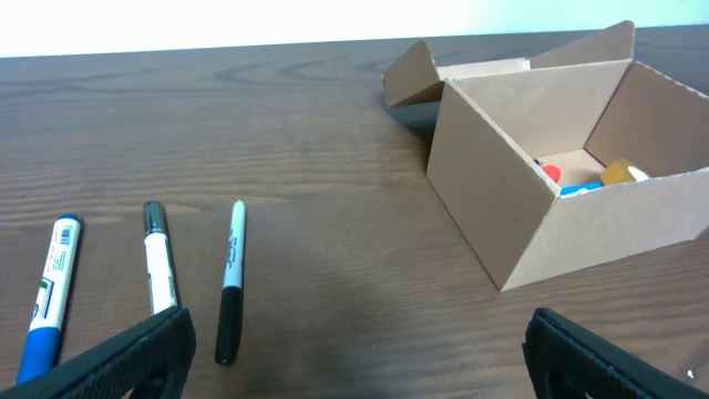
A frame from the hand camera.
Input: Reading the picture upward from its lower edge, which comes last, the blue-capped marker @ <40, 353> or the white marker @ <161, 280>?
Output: the white marker
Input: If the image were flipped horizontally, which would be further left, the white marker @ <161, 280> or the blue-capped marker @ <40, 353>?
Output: the white marker
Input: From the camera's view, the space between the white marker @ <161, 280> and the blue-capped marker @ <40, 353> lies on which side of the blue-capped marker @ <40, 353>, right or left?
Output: right
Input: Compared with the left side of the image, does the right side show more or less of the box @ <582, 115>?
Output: more
